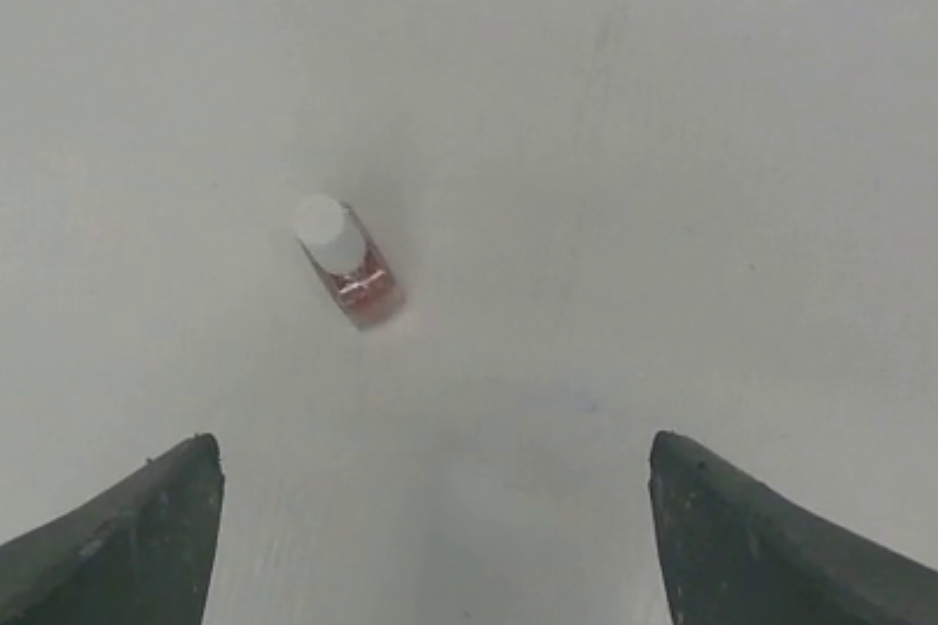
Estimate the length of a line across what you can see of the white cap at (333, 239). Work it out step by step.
Actual size: about 2.9 cm
Edge pixels: (306, 200), (356, 271)
Size in the image = sqrt((356 - 306)^2 + (271 - 200)^2) = 87 px
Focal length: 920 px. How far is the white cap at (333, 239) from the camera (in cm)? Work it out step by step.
Distance = focal length * actual size / size in the image = 920 * 2.9 / 87 = 30.7 cm
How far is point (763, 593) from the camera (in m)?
0.099
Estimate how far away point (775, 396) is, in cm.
29.8
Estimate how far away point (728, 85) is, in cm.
32.4
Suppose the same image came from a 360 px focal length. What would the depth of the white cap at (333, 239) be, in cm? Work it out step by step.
Distance = focal length * actual size / size in the image = 360 * 2.9 / 87 = 12.0 cm
